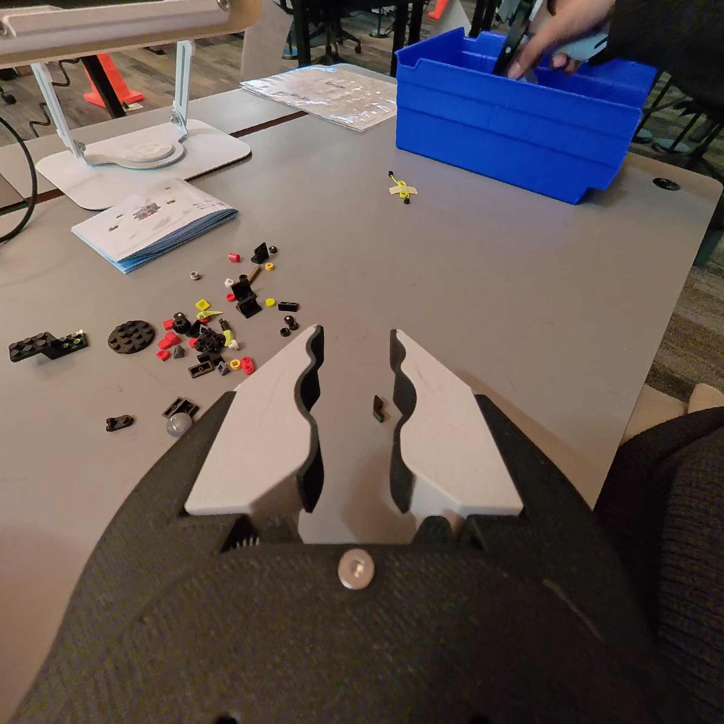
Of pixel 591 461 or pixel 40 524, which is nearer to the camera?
pixel 40 524

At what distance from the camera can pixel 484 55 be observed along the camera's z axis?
0.476 m

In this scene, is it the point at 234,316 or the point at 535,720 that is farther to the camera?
the point at 234,316

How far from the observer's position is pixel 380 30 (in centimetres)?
371.8

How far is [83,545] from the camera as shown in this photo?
16.5 centimetres

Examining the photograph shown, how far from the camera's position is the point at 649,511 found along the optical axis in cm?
18.7

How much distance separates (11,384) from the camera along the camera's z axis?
21.5cm

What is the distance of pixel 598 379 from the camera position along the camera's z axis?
0.787ft

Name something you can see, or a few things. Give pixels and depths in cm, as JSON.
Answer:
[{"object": "grey desk", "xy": [490, 282], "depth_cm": 29.9}, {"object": "white stand", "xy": [144, 152], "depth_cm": 38.9}, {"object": "folded paper booklet", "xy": [152, 223], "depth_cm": 30.8}]

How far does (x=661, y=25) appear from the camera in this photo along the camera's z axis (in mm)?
292

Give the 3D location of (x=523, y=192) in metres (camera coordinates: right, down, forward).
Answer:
(0.212, -0.223, 0.400)

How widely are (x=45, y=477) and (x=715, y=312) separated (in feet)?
6.772

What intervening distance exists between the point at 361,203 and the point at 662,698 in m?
0.406

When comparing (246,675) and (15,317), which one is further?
(15,317)

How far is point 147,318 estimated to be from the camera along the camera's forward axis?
254 mm

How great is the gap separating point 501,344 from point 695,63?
1.149 feet

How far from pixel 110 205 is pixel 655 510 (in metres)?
0.550

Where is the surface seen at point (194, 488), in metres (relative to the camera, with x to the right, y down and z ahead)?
(-0.037, 0.028, 0.067)
